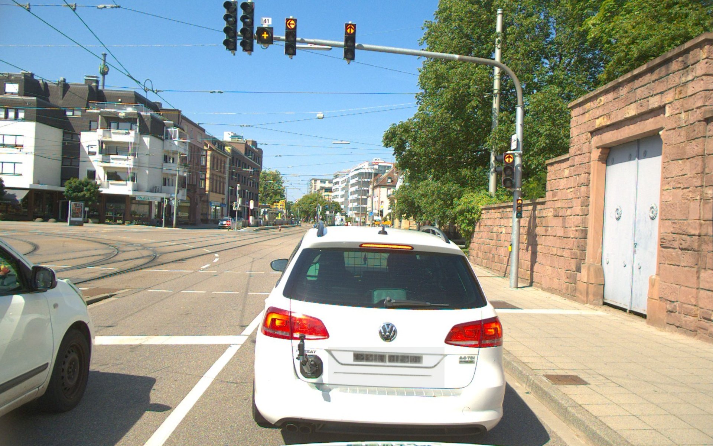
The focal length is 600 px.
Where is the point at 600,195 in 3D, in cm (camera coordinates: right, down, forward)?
(460, -43, 1160)

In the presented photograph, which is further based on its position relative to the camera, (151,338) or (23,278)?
(151,338)

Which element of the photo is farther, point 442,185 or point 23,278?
point 442,185

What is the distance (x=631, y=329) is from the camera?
8.51m

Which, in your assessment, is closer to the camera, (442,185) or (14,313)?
(14,313)

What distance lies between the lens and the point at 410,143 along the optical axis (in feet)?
84.2

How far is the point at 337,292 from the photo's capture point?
3593mm

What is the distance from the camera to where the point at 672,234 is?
8.72 m

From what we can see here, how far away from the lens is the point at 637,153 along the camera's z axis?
10.4m

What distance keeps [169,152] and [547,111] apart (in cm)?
6549

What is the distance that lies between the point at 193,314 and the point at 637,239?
7.51 meters

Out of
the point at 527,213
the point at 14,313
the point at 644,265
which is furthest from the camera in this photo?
the point at 527,213

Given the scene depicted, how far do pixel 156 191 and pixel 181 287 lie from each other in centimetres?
6223

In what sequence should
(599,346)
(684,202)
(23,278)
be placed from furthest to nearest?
(684,202)
(599,346)
(23,278)

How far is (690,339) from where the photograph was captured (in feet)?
25.4

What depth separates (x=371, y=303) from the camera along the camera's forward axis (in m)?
3.65

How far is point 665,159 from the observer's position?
9064mm

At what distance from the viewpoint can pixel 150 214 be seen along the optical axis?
71.7 meters

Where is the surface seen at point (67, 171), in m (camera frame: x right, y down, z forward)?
(-34.16, -5.24, 69.56)

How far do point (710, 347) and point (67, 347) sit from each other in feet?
23.1

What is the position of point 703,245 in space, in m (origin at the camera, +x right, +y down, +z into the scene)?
(4.54, 0.34, 7.98)

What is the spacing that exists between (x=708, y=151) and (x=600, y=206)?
11.9 feet

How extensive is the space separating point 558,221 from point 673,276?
489 cm
